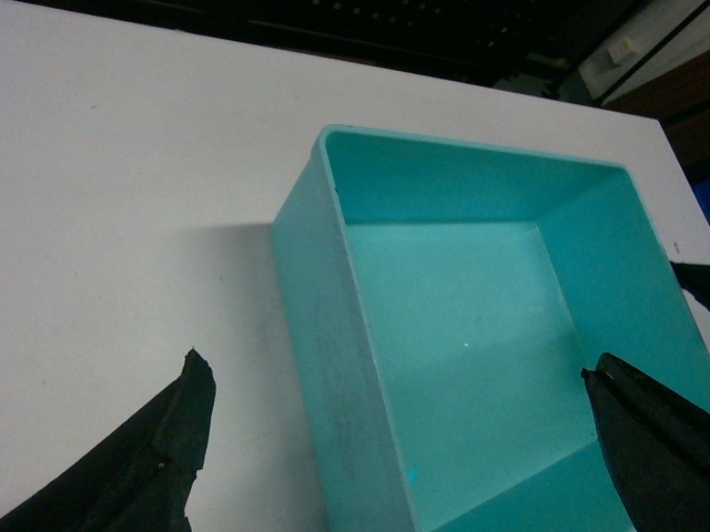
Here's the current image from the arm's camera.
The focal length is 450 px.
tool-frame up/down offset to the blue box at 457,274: Down: 12.2 cm.
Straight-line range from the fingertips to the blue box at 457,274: 28.9 cm.
